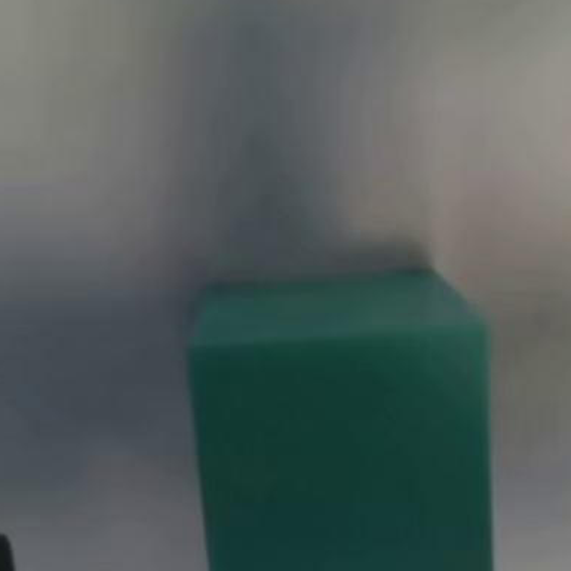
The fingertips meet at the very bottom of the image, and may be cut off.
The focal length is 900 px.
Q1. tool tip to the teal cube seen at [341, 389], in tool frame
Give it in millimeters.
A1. Right by 4 millimetres, up by 24 millimetres, forward by 4 millimetres.

